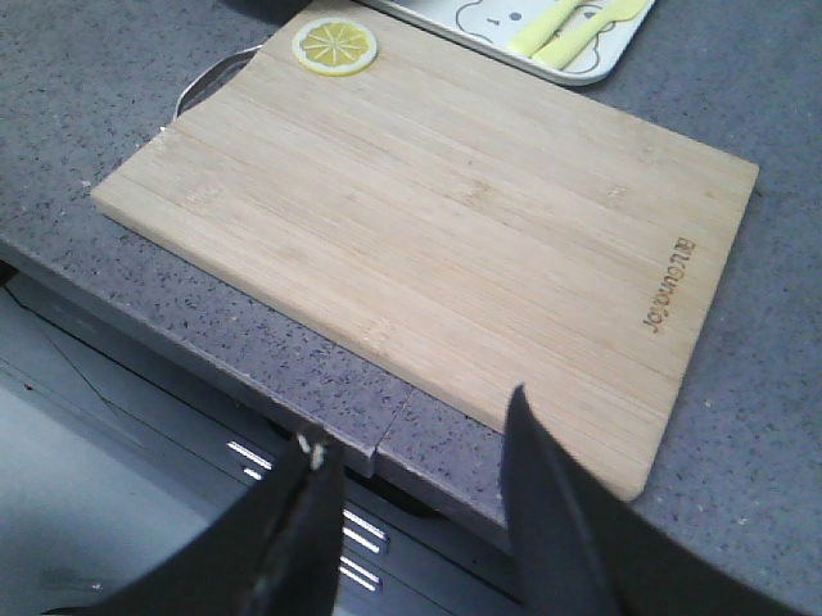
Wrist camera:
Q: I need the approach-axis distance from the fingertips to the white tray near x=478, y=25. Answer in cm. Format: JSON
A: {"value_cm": 42.6}
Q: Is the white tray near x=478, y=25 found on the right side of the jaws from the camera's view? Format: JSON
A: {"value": true}
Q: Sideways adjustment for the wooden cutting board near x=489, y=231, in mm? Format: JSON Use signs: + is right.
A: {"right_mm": 43}
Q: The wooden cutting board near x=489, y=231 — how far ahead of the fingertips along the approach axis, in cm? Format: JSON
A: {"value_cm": 25.4}
